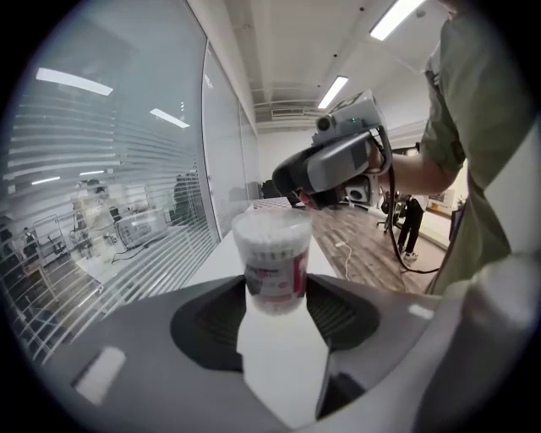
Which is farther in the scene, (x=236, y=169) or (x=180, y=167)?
(x=236, y=169)

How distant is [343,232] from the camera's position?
2.215 metres

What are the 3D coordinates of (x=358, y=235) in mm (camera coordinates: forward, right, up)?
(2038, 1582, -367)

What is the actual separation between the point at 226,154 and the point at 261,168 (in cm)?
285.0

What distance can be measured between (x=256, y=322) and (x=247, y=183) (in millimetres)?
1756

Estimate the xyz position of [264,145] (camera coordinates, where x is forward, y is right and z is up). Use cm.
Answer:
(358.6, -23.5, 215.3)

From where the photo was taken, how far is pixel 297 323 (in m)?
0.271

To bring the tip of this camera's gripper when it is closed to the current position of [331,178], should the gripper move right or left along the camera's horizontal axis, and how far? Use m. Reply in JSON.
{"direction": "right", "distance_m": 0.032}

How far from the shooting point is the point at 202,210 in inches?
26.14

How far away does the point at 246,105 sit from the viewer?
1.866 meters

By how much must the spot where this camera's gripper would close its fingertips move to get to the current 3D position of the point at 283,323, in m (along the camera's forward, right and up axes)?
(0.166, 0.023, -0.233)

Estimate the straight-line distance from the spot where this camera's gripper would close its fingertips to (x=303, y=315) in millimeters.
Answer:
299

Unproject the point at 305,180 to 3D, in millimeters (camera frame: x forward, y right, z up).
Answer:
(85, 23, 24)

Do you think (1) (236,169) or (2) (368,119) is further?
(1) (236,169)

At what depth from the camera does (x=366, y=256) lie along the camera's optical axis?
1472mm

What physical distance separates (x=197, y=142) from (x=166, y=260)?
0.627 m

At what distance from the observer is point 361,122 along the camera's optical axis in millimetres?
107

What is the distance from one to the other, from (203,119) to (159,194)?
0.567 meters

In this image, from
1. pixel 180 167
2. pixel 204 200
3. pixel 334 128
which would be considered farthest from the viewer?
pixel 204 200

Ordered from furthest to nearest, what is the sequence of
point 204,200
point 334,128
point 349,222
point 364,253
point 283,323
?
point 349,222
point 364,253
point 204,200
point 283,323
point 334,128

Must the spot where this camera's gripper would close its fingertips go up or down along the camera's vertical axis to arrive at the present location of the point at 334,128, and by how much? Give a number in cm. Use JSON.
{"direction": "up", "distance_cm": 16.2}

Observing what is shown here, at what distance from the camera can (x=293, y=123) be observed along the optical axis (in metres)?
3.086

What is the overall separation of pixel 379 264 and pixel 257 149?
3.690 metres

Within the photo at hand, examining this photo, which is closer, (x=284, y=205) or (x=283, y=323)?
(x=283, y=323)

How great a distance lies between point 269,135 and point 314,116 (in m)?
1.428

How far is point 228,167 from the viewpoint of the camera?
108.4 cm

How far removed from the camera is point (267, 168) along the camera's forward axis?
3.766m
